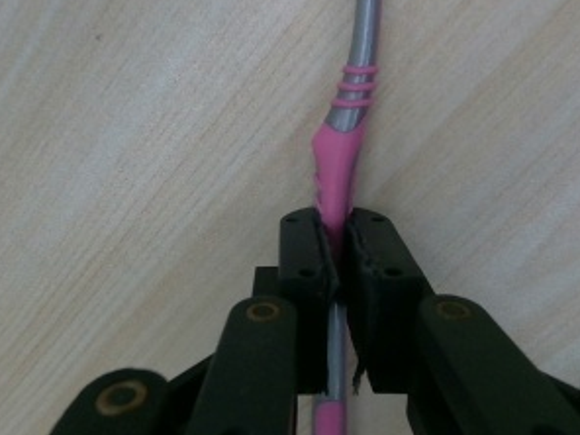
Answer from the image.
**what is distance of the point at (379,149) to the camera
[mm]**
Around 101 mm.

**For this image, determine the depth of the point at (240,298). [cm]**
I'd estimate 11.5 cm.

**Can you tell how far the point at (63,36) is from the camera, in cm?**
The depth is 10.3 cm.

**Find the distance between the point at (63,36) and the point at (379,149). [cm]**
Roughly 8.2 cm in a straight line.

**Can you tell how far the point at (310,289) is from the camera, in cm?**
Somewhere near 7.5 cm.

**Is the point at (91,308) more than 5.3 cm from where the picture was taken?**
yes

